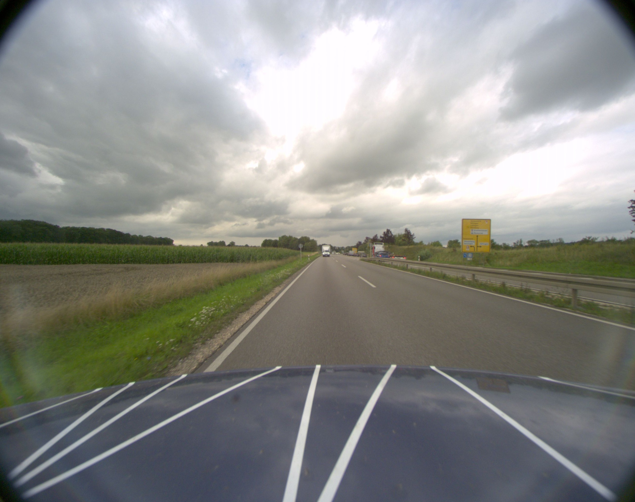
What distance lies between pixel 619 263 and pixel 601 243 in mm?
4307

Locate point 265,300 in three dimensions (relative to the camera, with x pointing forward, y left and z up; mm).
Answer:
(7781, 1847, -1642)

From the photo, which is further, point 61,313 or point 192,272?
point 192,272

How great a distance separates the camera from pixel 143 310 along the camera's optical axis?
6.69m

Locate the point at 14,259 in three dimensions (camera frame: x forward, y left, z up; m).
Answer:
(22.44, 30.66, -0.64)

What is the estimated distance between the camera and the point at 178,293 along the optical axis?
27.2 feet

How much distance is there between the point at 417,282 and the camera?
11259 mm

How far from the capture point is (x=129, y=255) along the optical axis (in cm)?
2418

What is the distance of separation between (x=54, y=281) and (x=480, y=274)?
1990 cm

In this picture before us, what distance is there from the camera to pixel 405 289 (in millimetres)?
9486

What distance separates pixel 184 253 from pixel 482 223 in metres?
36.3

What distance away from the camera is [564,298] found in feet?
25.0

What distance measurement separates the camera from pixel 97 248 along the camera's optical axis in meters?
25.6

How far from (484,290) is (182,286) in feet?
40.6

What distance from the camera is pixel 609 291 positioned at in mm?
5073

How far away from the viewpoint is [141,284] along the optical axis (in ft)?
31.2

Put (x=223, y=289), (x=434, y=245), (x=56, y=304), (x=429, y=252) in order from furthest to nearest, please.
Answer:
(x=434, y=245) > (x=429, y=252) > (x=223, y=289) > (x=56, y=304)

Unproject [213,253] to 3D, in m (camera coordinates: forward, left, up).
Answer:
(26.20, 12.42, -0.04)

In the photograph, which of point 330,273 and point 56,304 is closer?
point 56,304

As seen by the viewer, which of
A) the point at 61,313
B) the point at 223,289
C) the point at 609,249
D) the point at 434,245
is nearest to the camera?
the point at 61,313

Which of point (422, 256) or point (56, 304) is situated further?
point (422, 256)

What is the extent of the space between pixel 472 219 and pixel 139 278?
3369 cm

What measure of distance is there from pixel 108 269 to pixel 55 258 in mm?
12431
